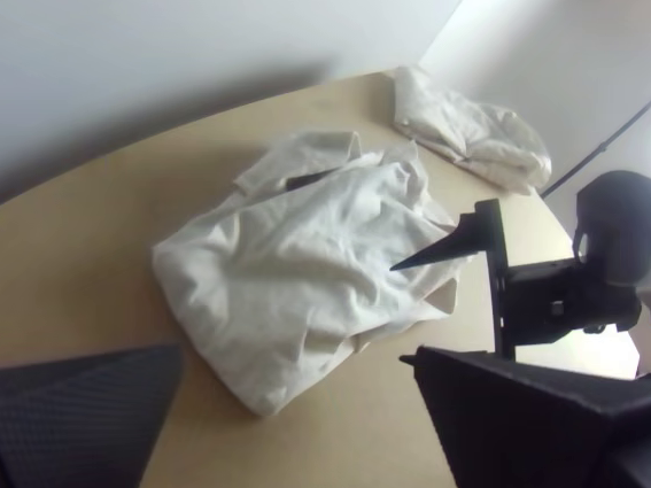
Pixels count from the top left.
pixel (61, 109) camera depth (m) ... 0.385
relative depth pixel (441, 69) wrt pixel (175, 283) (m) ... 0.851
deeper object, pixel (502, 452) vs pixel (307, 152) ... pixel (307, 152)
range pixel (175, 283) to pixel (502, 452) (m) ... 0.293
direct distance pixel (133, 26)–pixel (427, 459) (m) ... 0.571
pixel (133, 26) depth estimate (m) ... 0.371
